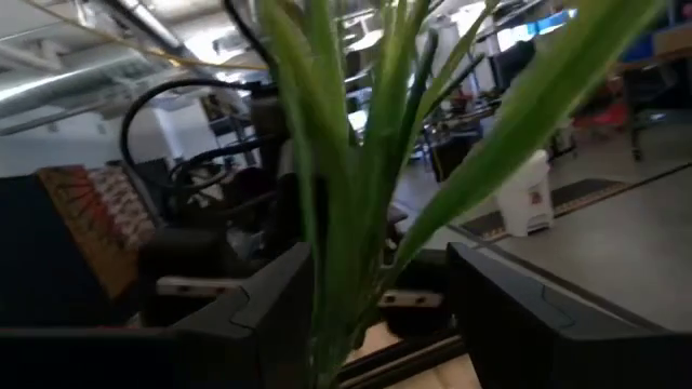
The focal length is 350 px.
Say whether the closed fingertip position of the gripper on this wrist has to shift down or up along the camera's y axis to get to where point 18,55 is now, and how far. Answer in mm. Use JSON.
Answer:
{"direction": "up", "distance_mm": 1384}

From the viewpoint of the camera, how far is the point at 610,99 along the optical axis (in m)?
4.475

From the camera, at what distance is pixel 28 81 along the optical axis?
12.454ft

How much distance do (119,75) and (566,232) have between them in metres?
5.015

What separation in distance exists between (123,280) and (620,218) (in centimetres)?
464.3

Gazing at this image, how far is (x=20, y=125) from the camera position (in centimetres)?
428.8

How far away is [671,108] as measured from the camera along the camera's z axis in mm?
3859

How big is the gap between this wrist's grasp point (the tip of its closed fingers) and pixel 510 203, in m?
2.923

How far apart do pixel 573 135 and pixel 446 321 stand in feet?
18.624

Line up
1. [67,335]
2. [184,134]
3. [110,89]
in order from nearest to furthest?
[67,335] → [110,89] → [184,134]

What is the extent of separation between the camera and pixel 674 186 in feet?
9.142

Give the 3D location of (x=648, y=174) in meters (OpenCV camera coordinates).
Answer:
(2.658, -0.198, 3.103)

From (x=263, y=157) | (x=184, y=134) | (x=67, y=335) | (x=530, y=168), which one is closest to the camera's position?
(x=67, y=335)

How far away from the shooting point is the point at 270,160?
0.260m

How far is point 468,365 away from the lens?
1.895 ft

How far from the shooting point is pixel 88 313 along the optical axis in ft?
10.337

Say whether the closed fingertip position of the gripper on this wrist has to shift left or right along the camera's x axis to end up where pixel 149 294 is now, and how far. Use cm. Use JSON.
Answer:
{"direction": "left", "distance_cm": 12.3}

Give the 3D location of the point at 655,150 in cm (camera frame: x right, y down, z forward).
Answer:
(316.1, -47.4, 360.0)

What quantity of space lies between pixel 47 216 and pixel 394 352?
3.648 m

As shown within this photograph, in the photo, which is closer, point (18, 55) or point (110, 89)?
point (18, 55)

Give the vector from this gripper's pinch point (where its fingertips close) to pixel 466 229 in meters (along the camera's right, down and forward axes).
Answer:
(1.086, 0.289, 3.181)

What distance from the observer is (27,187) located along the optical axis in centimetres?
297.5

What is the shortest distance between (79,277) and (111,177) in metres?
1.609

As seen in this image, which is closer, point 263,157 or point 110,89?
point 263,157

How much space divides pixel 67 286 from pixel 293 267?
3.900m

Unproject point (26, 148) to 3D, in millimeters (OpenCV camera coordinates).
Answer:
(-3934, -587, 4259)

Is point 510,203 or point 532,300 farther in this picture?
point 510,203
